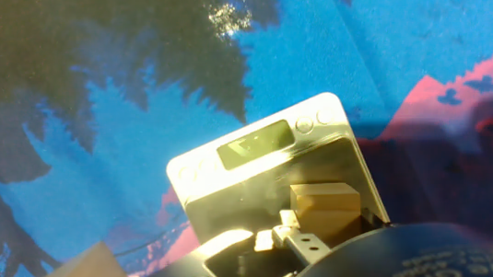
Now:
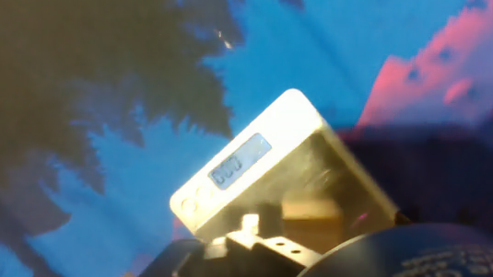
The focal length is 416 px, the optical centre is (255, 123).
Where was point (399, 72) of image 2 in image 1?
[433, 93]
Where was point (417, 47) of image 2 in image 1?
[457, 70]
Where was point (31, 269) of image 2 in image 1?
out of view
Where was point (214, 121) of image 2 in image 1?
[228, 100]
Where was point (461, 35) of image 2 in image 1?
out of view
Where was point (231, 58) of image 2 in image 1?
[261, 38]
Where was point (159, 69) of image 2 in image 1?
[182, 32]
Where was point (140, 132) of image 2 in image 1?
[145, 95]
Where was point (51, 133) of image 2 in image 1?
[47, 75]
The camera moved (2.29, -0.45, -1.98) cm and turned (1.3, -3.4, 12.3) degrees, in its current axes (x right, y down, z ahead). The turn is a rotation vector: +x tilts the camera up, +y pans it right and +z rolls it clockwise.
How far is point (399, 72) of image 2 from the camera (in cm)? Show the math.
Match in image 1: (433, 93)
Lens distortion: small
With the camera's turn undone = (433, 93) rotated by (-1.3, 3.4, -12.3) degrees = (452, 61)
Disparity in x = 452 − 399 = 53 px
Pixels from centre = 452 − 255 = 197 px
Depth = (focal length × move right − pixels from centre × move ahead) / disparity = (416 × 2.29 − 197 × (-1.98)) / 53 = (952.64 − (-390.06)) / 53 = 1342.7 / 53 = 25.3 cm
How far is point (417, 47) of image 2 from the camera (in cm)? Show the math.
Match in image 1: (457, 70)
Lens distortion: small
With the camera's turn undone = (457, 70) rotated by (-1.3, 3.4, -12.3) degrees = (472, 32)
Disparity in x = 472 − 417 = 55 px
Pixels from centre = 472 − 255 = 217 px
Depth = (focal length × move right − pixels from centre × move ahead) / disparity = (416 × 2.29 − 217 × (-1.98)) / 55 = (952.64 − (-429.66)) / 55 = 1382.3 / 55 = 25.1 cm
